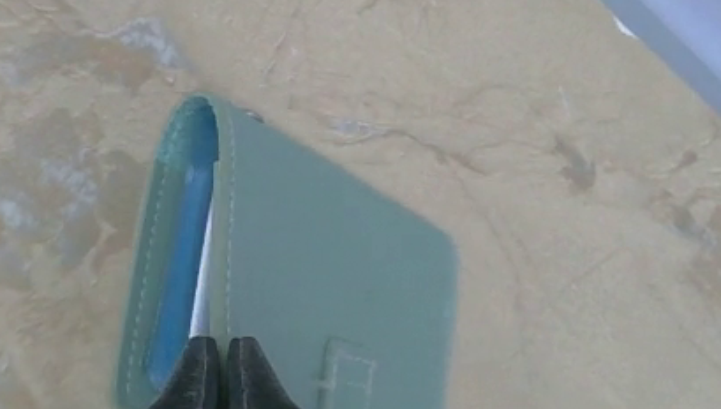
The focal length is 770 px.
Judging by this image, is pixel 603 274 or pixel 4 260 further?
pixel 603 274

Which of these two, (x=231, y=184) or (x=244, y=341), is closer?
(x=244, y=341)

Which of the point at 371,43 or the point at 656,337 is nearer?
the point at 371,43

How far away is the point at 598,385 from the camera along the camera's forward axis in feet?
0.92

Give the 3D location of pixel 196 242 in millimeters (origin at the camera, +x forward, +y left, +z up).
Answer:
(173, 38, -9)

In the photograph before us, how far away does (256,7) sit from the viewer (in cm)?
24.5

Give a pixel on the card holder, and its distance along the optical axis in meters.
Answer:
[334,279], 0.197 meters

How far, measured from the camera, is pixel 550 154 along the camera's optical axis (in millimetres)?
294

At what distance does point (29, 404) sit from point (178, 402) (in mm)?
102

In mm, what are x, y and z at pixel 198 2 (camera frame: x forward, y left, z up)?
(234, 50, 61)

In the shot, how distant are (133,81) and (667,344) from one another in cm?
21.6

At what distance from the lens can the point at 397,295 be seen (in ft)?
0.73

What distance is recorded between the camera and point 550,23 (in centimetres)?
31.0

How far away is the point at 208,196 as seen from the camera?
0.571ft

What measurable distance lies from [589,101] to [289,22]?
126 millimetres

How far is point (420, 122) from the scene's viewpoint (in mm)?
267

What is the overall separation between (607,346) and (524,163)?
0.236 feet

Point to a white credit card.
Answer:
(201, 261)

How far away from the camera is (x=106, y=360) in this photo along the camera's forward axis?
19.4cm
